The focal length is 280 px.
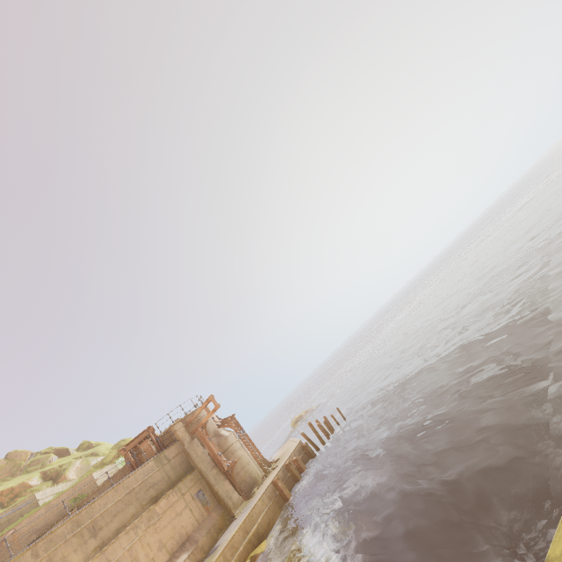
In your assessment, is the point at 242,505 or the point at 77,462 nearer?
the point at 242,505

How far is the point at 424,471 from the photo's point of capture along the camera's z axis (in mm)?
11055

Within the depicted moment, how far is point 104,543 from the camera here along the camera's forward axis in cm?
1358

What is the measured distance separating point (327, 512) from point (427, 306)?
145ft

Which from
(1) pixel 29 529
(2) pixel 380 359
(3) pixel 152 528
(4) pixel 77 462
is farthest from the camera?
(2) pixel 380 359

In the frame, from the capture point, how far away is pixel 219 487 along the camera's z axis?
18.0m

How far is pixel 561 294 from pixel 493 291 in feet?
38.5

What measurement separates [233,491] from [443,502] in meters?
14.2

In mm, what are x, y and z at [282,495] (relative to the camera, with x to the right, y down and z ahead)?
(82, 13419, 17562)

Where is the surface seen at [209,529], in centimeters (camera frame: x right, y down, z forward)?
(-411, 1425, 1614)

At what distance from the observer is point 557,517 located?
6.07 meters

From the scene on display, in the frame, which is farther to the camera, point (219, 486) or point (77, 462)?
point (77, 462)

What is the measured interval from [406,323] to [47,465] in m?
55.7

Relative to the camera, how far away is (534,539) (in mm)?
6066

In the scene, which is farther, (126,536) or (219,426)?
(219,426)

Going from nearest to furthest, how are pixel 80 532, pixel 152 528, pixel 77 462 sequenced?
pixel 80 532, pixel 152 528, pixel 77 462

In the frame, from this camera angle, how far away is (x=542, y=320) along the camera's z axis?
13734mm

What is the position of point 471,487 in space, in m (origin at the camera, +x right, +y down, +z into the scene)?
(5.81, 6.32, 8.59)

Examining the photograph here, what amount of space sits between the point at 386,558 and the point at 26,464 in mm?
36046

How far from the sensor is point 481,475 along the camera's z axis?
28.5ft

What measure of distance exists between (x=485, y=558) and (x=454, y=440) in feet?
17.0

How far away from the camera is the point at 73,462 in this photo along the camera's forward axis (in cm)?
2722

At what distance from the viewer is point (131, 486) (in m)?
15.9
